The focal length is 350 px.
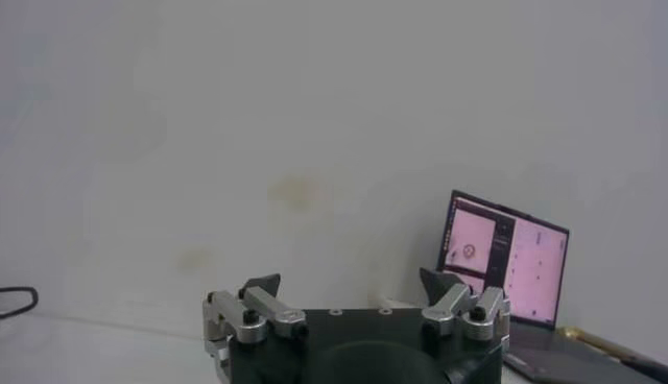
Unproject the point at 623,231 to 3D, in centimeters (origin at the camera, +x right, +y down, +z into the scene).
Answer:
(84.1, 10.3, 100.9)

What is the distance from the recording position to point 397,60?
0.791 meters

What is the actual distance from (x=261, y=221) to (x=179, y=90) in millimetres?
298

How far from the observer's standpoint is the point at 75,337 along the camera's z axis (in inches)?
21.89

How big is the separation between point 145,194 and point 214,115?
0.648 feet

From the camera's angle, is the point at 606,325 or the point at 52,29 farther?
the point at 606,325

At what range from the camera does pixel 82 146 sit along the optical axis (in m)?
0.607

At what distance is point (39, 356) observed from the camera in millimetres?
488

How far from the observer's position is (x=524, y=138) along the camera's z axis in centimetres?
90.4

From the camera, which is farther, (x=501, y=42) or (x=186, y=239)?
(x=501, y=42)

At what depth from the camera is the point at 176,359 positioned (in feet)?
1.937

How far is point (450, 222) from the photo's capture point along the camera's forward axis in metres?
0.731

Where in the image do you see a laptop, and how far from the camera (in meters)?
(505, 256), 0.782 meters

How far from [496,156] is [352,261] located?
0.460 m

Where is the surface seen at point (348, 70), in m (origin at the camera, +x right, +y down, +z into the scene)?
(0.022, -0.275, 0.757)

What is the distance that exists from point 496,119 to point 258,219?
0.638 meters

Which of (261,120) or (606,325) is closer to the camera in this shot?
(261,120)

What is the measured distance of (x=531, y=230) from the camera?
0.811m
